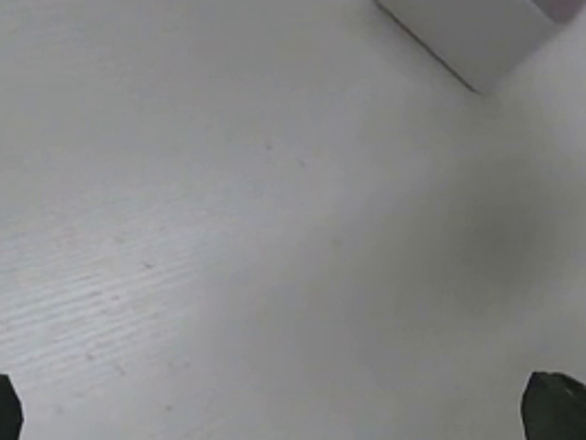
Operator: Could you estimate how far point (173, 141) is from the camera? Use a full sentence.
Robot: Point (173, 141) appears at a camera distance of 41.2 centimetres.
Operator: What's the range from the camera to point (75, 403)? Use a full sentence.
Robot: The depth of point (75, 403) is 34.0 centimetres.
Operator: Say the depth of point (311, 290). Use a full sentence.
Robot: The estimated depth of point (311, 290) from the camera is 41.1 centimetres.
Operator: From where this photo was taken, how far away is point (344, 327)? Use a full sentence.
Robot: Point (344, 327) has a depth from the camera of 40.9 centimetres.
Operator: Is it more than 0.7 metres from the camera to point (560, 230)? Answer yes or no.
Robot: No
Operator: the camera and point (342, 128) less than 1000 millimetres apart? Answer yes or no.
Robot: Yes
